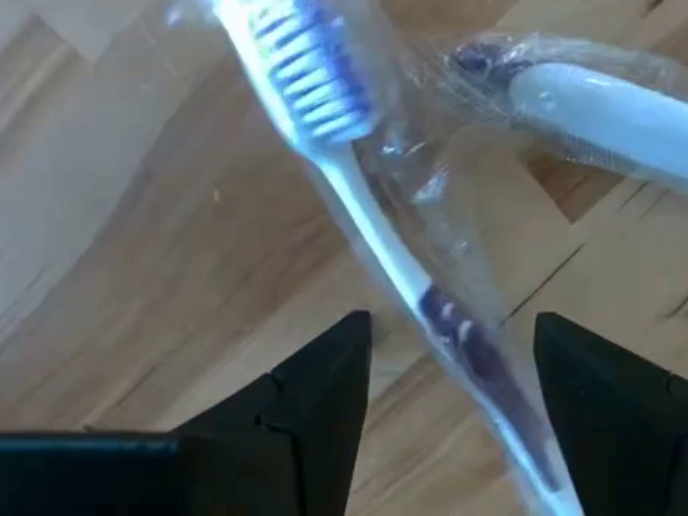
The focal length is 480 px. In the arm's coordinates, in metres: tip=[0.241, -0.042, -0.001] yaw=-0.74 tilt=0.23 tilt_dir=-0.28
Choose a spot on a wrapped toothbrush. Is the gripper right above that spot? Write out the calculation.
Wrapped toothbrush: at (371, 236)
Where the gripper would land: (438, 321)
Gap right in the image ~ -0.016 m
Gap up in the image ~ 0.022 m
Image right, in the arm's axes = (cos(yaw), sin(yaw)) = (cos(-0.74), sin(-0.74)) = (0.738, -0.674)
Image up, in the arm's axes = (-sin(yaw), cos(yaw)) = (0.674, 0.738)
Move = gap right * image right + gap up * image up = -0.016 * (0.738, -0.674) + 0.022 * (0.674, 0.738) = (0.003, 0.027) m
Goal = tip + move = (0.241, -0.042) + (0.003, 0.027) = (0.244, -0.015) m
Distance to move = sqrt(0.003**2 + 0.027**2) = 0.027 m
Lined up (within 0.02 m)? 0.027 >= 0.02, so no
